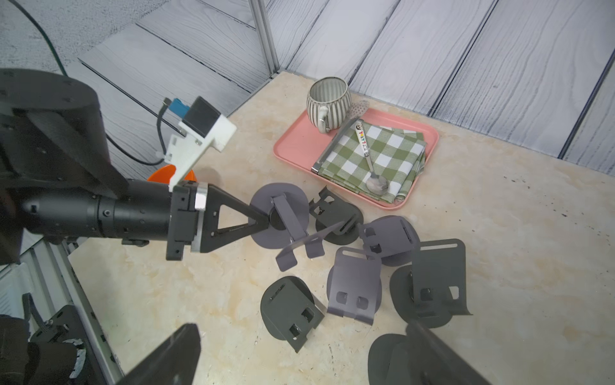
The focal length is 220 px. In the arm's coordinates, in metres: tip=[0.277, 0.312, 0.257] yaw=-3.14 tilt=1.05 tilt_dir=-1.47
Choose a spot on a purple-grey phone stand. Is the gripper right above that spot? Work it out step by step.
Purple-grey phone stand: pixel (281, 213)
Going straight down, the gripper lands at: (333, 346)
Offset right in the picture ≈ -0.045 m
Offset up in the picture ≈ 0.118 m
Picture right, in the arm's axes = (cos(yaw), sin(yaw)) = (cos(-3.14), sin(-3.14)) = (-1.000, -0.002)
Picture up, in the arm's axes = (-sin(yaw), cos(yaw)) = (0.002, -1.000)
Move = offset right · picture right + offset up · picture up = -0.045 · (-1.000, -0.002) + 0.118 · (0.002, -1.000) = (0.045, -0.118) m
Target = tip + move = (0.277, 0.312) + (0.045, -0.118) = (0.322, 0.194) m
Distance to move = √(0.045² + (-0.118)²) = 0.126 m
Lined up (within 0.02 m)? 0.126 ≥ 0.02, so no
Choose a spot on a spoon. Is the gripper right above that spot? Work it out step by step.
Spoon: pixel (366, 153)
Going straight down, the gripper lands at: (333, 346)
Offset right in the picture ≈ 0.085 m
Offset up in the picture ≈ 0.304 m
Picture right, in the arm's axes = (cos(yaw), sin(yaw)) = (cos(-3.14), sin(-3.14)) = (-1.000, -0.002)
Picture up, in the arm's axes = (-sin(yaw), cos(yaw)) = (0.002, -1.000)
Move = offset right · picture right + offset up · picture up = 0.085 · (-1.000, -0.002) + 0.304 · (0.002, -1.000) = (-0.084, -0.304) m
Target = tip + move = (0.277, 0.312) + (-0.084, -0.304) = (0.193, 0.008) m
Distance to move = √((-0.084)² + (-0.304)²) = 0.315 m
Lined up (within 0.02 m)? 0.315 ≥ 0.02, so no
